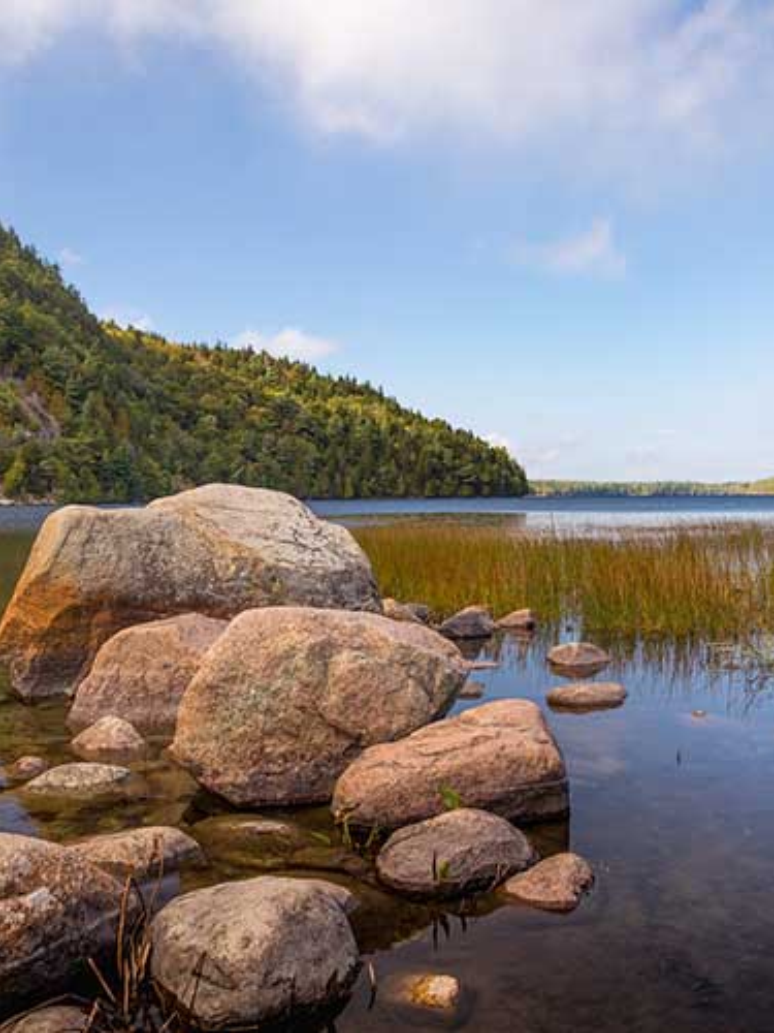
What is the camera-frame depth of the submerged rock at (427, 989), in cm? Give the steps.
Edge pixels: (393, 989), (461, 993)
Real size across the line of sight ≈ 28.9 cm
Size in pixels = sqrt((461 - 393)^2 + (993 - 989)^2) = 68 px
Focal length ≈ 860 px
Depth = focal length * real size / size in pixels = 860 * 28.9 / 68 = 365.5 cm
